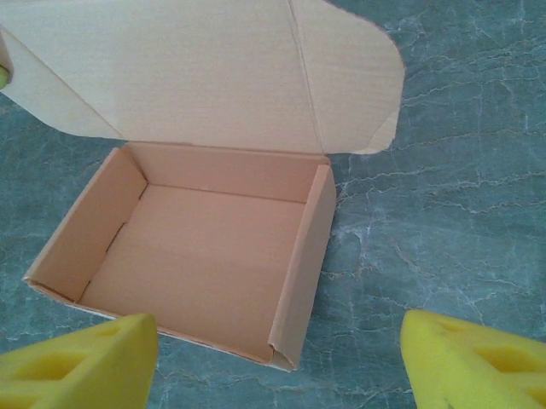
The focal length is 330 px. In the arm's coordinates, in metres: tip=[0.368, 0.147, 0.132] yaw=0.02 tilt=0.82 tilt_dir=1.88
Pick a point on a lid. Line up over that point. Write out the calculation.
Lid: at (197, 69)
Where the gripper would land: (333, 318)
Gap right in the image ~ -0.038 m
Gap up in the image ~ 0.103 m
Image right, in the arm's axes = (cos(yaw), sin(yaw)) = (cos(0.02), sin(0.02)) = (1.000, 0.020)
Image up, in the arm's axes = (-sin(yaw), cos(yaw)) = (-0.020, 1.000)
Move = gap right * image right + gap up * image up = -0.038 * (1.000, 0.020) + 0.103 * (-0.020, 1.000) = (-0.040, 0.102) m
New position = tip + move = (0.368, 0.147) + (-0.040, 0.102) = (0.328, 0.249) m
Distance to move = sqrt((-0.040)**2 + 0.102**2) = 0.110 m
Lined up already (within 0.02 m)? 0.110 >= 0.02, so no
